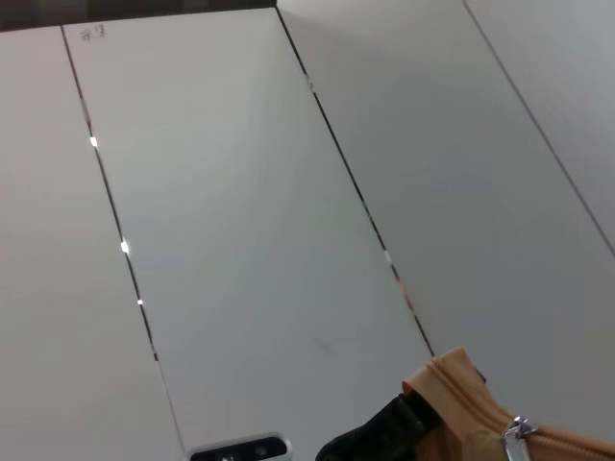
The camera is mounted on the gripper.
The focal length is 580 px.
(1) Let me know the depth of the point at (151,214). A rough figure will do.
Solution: 0.90 metres
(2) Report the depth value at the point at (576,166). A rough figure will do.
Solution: 0.59 metres
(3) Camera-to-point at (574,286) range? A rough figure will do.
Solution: 0.63 metres
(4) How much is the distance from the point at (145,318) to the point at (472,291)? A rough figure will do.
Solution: 0.46 metres
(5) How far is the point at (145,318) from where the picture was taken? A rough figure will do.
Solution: 0.84 metres
